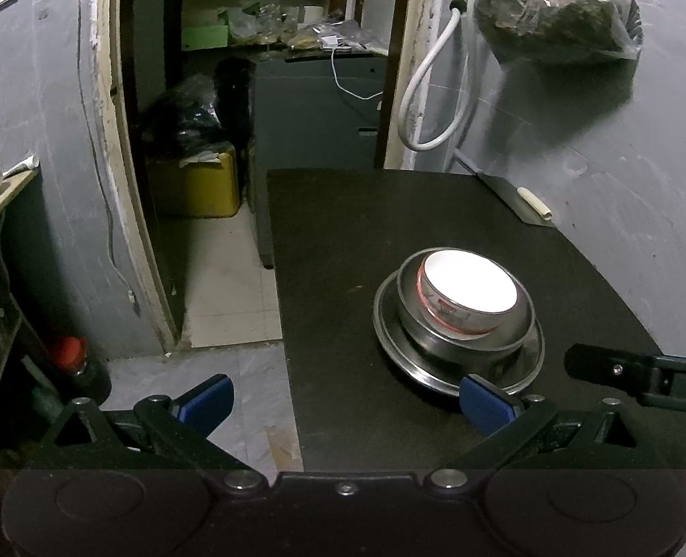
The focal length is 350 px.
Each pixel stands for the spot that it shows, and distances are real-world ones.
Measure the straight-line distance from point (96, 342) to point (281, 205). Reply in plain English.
1012 mm or so.
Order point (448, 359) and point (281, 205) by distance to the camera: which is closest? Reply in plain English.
Point (448, 359) is closer.
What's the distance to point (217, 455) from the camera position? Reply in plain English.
It's roughly 64 mm from the lens.
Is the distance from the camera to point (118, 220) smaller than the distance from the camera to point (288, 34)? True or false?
True.
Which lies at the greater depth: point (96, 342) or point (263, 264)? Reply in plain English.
Point (263, 264), I'd say.
